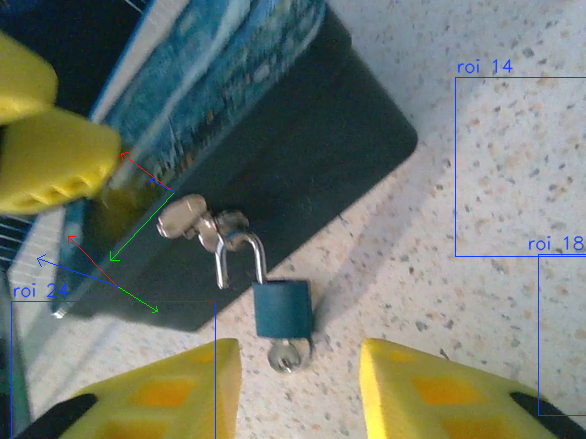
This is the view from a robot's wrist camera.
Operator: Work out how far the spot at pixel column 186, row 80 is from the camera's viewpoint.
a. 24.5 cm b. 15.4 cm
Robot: b. 15.4 cm
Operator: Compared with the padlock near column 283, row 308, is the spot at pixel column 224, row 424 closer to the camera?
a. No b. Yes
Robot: b. Yes
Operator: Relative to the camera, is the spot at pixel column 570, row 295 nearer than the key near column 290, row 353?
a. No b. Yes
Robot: b. Yes
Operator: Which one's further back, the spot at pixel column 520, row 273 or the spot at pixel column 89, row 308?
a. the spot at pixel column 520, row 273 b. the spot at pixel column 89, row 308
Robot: b. the spot at pixel column 89, row 308
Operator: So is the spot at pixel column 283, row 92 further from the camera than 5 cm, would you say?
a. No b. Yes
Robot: b. Yes
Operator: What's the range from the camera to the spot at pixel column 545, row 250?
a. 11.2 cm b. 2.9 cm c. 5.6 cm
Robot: a. 11.2 cm
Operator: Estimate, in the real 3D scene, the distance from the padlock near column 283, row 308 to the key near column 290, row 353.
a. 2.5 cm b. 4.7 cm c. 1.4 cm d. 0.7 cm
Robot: a. 2.5 cm
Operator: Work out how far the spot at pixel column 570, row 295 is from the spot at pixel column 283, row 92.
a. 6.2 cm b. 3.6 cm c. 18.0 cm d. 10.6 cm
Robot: d. 10.6 cm
